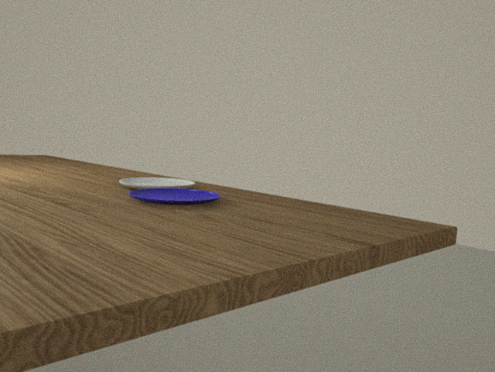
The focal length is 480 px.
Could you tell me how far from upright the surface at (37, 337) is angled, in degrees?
0°
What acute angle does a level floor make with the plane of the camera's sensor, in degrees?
84°
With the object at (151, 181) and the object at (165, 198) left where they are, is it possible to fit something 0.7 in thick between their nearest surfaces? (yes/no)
yes
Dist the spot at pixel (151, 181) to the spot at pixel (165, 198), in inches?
10.4 in
